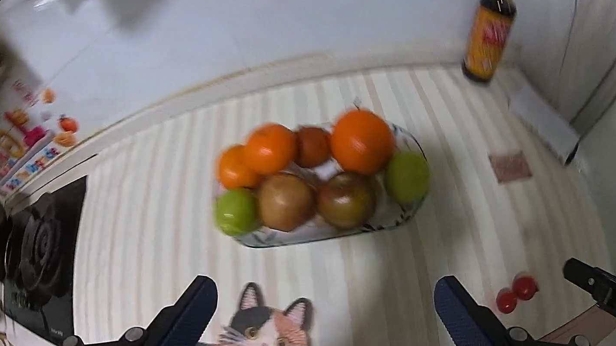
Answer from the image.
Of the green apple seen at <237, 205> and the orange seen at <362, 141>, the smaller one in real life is the green apple.
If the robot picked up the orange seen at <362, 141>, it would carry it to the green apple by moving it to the left in the frame.
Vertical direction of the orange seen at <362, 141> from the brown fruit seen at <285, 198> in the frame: up
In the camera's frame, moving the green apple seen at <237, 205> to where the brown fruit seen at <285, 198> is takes 2.1 inches to the right, 0.3 inches up and 0.3 inches back.
